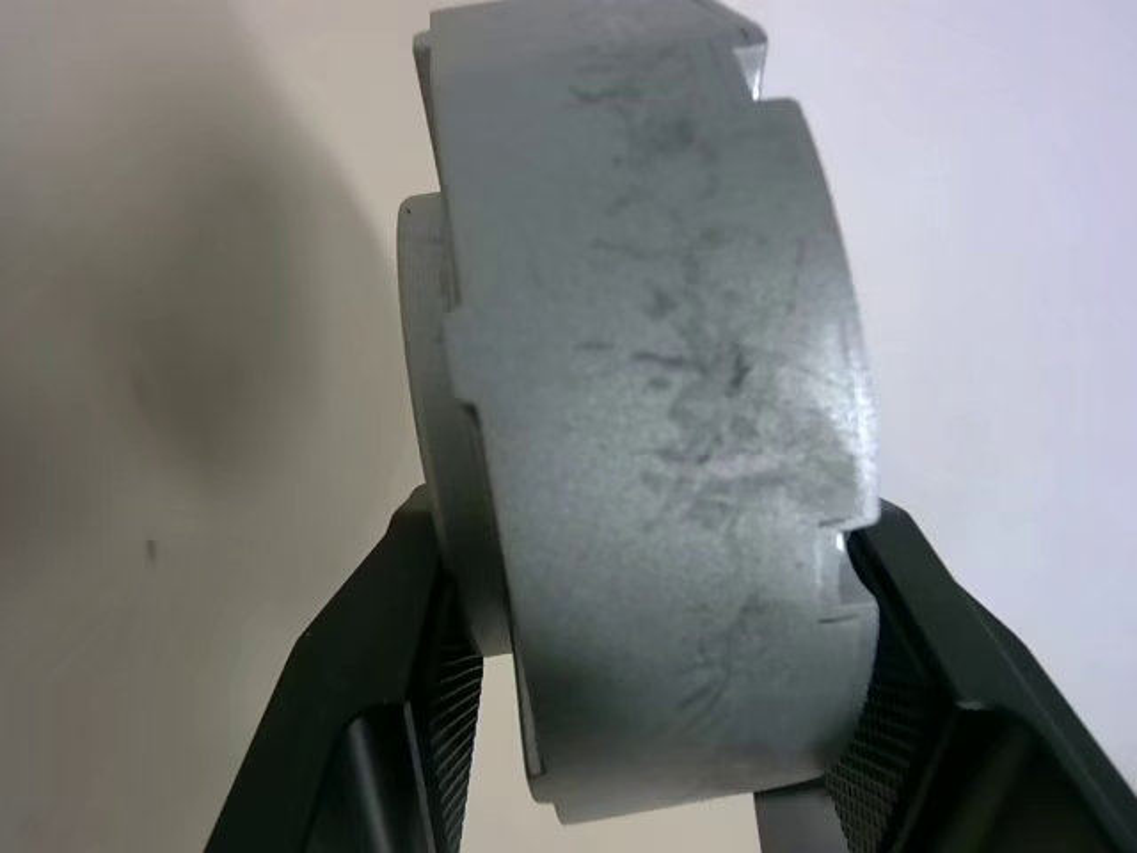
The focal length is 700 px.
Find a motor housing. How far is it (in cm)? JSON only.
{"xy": [658, 446], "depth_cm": 5.6}
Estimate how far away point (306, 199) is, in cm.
14.3
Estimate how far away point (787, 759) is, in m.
0.064
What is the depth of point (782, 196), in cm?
5.9
